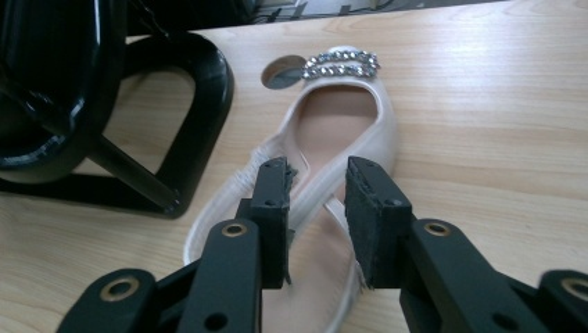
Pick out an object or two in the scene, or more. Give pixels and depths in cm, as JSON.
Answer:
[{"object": "sandal", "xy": [347, 118], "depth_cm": 22.7}]

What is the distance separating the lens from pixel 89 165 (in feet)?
1.037

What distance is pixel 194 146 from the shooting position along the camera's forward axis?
0.267 meters

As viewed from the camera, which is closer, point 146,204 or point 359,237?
point 359,237

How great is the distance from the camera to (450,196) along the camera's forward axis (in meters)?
0.191

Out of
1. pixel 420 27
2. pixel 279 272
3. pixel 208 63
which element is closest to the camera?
pixel 279 272

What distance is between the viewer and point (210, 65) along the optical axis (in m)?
0.327

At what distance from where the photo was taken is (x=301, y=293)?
186 millimetres

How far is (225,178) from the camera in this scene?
25.4 centimetres

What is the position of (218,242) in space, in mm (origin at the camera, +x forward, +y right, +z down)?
(67, -17, 17)

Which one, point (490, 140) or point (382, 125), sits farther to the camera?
point (490, 140)

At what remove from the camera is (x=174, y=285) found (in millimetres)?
65

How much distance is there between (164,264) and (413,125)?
21.5 cm

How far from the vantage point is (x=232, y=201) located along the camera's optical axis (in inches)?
8.89

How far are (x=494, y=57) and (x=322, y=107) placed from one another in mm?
145

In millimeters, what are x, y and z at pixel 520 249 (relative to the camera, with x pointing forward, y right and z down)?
(165, 125, 46)

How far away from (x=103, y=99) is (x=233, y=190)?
0.336 feet

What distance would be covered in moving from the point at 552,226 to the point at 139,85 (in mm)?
419
